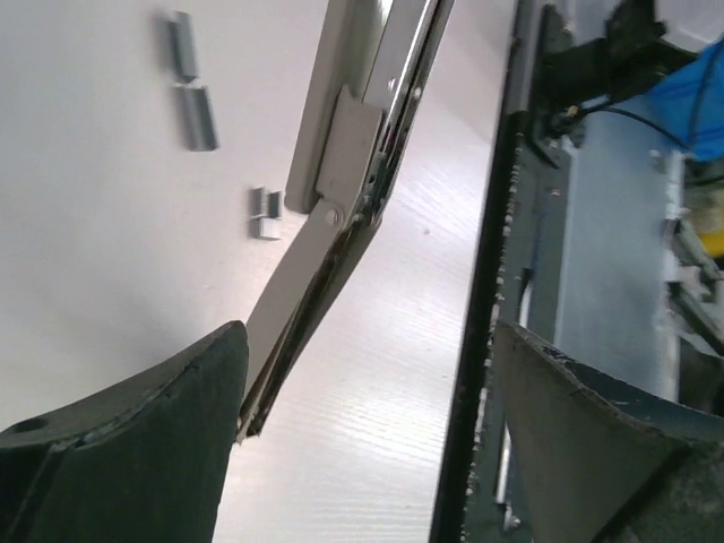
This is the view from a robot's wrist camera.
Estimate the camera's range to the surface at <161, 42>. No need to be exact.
The camera is 26 centimeters from the surface at <161, 42>.
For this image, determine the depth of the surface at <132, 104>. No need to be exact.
I'd say 25 centimeters.
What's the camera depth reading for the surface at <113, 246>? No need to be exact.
About 24 centimeters from the camera.
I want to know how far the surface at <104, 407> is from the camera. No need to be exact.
Maybe 8 centimeters.
